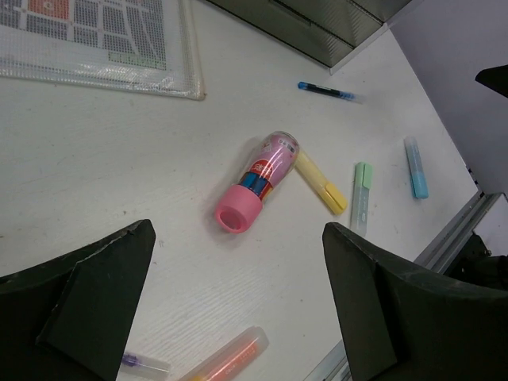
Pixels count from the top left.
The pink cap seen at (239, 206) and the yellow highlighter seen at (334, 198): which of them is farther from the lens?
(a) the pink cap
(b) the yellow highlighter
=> b
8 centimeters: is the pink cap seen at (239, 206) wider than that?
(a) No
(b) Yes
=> a
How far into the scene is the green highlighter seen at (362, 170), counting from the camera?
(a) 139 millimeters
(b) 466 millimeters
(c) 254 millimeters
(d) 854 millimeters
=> b
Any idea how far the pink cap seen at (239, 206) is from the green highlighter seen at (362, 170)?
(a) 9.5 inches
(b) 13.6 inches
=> a
